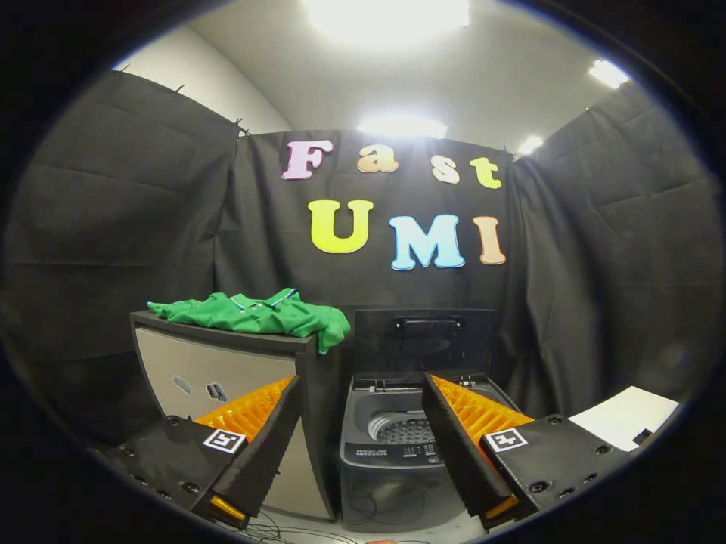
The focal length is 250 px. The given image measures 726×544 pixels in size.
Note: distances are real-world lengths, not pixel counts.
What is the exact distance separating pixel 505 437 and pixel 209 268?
3.975 feet

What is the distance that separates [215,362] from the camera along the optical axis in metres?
0.293

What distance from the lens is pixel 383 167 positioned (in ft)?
4.045

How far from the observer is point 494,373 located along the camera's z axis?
3.529 feet

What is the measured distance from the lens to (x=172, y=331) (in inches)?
11.70

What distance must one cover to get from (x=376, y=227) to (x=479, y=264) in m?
0.549

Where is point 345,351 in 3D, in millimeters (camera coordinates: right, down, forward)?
(-41, 215, 554)

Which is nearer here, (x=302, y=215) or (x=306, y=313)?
(x=306, y=313)

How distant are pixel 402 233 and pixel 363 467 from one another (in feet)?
3.530

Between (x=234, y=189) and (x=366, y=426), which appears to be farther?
(x=234, y=189)

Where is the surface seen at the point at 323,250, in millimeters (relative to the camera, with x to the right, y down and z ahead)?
(-187, -117, 1157)

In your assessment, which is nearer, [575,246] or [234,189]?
[575,246]

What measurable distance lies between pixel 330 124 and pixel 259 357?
2911mm

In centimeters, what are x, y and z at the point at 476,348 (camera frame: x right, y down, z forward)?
(28.4, 21.7, 54.3)

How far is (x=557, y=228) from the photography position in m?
0.934

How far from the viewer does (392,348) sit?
55.1 cm

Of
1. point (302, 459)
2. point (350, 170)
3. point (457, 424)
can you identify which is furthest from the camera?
point (350, 170)

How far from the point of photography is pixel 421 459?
0.904ft

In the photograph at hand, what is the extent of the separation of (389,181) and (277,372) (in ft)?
3.900

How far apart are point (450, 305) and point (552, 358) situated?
575 millimetres

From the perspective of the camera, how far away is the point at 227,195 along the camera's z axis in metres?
1.069

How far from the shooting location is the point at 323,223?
46.18 inches

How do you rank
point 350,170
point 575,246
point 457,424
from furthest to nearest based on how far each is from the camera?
point 350,170 → point 575,246 → point 457,424
